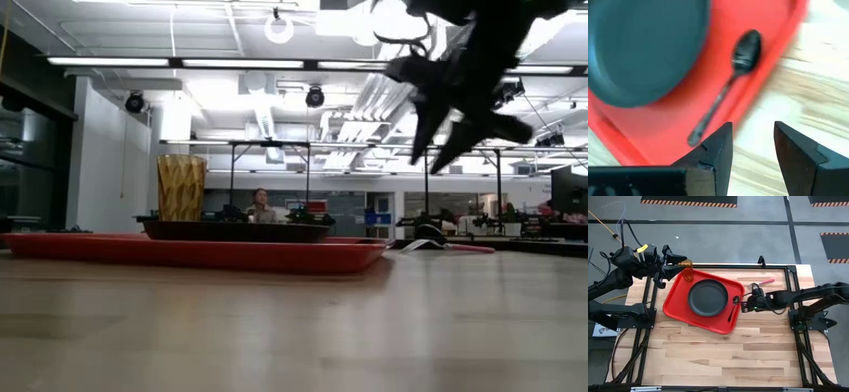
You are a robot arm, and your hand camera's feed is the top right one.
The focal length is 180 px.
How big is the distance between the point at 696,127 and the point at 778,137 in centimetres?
17.5

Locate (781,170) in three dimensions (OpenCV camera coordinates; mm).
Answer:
(33, 38, 89)

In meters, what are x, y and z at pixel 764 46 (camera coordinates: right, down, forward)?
(0.058, -0.065, 0.220)

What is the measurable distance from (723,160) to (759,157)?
159 millimetres

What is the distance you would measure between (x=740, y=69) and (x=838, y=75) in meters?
0.113

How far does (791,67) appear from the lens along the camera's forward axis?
20.6 cm

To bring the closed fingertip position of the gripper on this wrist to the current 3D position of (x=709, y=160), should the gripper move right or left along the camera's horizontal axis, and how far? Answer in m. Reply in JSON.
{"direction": "left", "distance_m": 0.026}

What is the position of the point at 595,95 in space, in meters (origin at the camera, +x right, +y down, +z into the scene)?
(-0.184, -0.004, 0.287)

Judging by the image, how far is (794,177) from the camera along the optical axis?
0.243ft

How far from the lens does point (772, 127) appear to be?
210mm

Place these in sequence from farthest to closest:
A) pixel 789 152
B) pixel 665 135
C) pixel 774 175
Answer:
pixel 665 135 > pixel 774 175 > pixel 789 152

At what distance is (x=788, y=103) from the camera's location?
0.205 meters

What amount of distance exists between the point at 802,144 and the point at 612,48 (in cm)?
34.1

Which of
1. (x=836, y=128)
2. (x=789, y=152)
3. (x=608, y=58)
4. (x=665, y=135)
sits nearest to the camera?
(x=789, y=152)

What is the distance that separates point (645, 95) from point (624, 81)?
0.058 metres

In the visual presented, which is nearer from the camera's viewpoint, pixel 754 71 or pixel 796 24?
pixel 796 24

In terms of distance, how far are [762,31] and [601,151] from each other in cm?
34.0

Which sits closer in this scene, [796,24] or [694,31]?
[796,24]

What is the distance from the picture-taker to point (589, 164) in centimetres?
34.7

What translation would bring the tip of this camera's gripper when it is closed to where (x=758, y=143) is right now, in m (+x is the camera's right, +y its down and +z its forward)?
(0.027, 0.039, 0.109)

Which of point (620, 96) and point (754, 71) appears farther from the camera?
point (620, 96)

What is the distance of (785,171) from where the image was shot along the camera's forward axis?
0.275 feet

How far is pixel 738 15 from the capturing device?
0.787 feet

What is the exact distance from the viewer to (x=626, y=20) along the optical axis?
0.313 meters

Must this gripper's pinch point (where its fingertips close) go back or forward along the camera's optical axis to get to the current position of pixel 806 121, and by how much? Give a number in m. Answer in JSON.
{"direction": "forward", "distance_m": 0.086}

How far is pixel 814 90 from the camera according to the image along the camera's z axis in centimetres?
19.2

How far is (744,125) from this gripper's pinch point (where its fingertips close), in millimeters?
120
